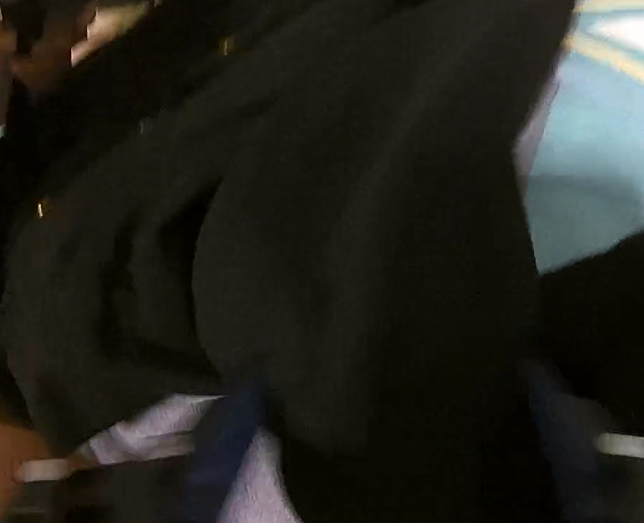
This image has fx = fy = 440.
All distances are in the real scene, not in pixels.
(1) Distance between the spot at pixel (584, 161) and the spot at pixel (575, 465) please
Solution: 14.5 cm
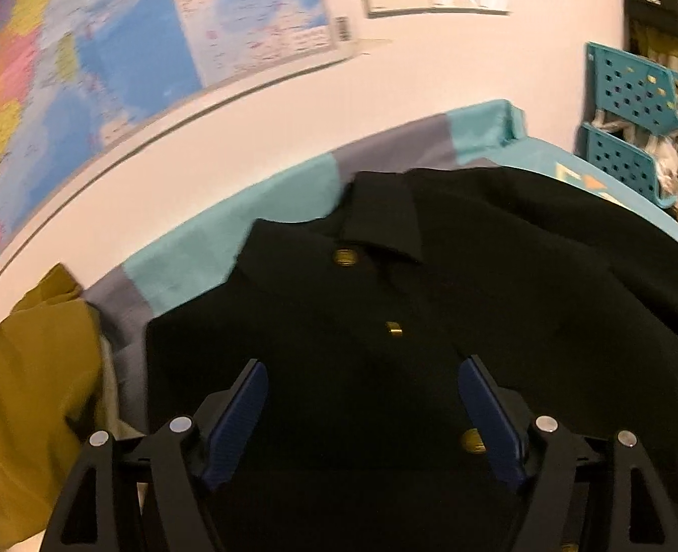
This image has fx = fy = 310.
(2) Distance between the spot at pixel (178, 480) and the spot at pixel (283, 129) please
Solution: 29.6 cm
